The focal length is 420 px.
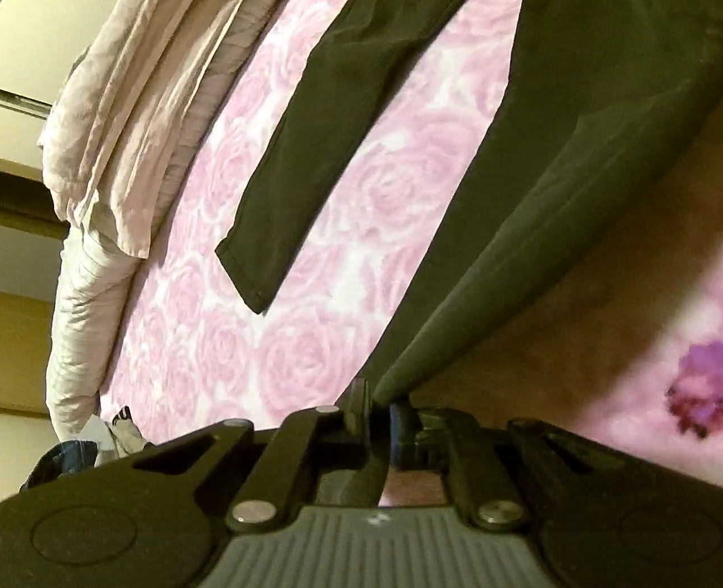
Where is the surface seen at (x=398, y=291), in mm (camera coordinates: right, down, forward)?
(24, -2, 274)

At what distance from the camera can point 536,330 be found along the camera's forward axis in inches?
7.94

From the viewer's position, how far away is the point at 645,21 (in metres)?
0.155

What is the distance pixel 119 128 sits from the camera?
556 mm

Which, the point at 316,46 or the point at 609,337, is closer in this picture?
the point at 609,337

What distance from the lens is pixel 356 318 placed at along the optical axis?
0.298 metres

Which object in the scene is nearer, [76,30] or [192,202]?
[192,202]

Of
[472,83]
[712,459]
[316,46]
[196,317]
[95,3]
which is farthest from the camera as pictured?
[95,3]

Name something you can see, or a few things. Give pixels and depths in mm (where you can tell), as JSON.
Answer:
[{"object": "dark pants", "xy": [605, 101]}, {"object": "pink rose-print blanket", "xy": [391, 197], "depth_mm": 294}]

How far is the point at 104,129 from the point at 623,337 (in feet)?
2.402

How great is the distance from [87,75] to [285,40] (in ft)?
1.138

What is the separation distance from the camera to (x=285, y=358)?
1.156 ft

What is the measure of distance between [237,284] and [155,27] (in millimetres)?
459

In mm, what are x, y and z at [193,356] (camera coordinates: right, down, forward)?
(-214, 78, 501)

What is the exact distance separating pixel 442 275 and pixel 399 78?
0.612 feet

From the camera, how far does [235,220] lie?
462 millimetres

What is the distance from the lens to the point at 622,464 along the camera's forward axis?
0.067m

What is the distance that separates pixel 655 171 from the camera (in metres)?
0.133
